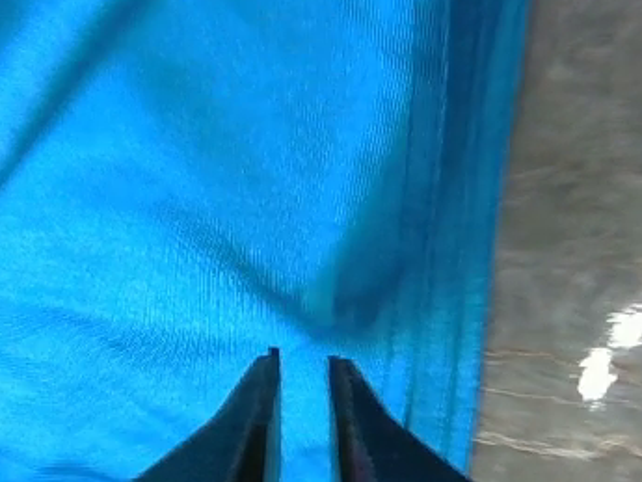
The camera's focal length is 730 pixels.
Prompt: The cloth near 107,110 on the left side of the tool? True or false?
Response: true

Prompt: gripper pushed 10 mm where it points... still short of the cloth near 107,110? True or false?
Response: true

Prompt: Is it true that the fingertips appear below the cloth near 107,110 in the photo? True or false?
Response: true

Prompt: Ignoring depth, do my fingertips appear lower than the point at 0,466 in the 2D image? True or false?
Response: false

